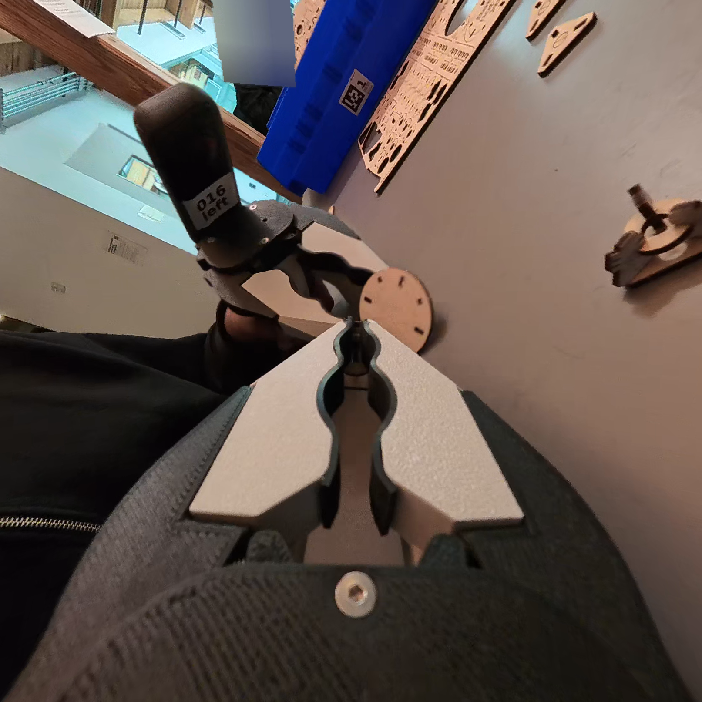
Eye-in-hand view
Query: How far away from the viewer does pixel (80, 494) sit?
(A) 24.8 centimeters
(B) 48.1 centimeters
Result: A
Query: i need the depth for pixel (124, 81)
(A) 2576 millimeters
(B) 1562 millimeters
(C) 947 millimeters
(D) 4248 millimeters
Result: B
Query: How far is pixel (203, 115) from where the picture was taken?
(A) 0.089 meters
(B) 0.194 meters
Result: B
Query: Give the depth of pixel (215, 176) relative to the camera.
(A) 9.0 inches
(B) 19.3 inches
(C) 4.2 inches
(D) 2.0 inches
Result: A
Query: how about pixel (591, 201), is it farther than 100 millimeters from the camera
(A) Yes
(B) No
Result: A
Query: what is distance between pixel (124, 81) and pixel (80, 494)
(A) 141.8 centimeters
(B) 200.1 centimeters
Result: B
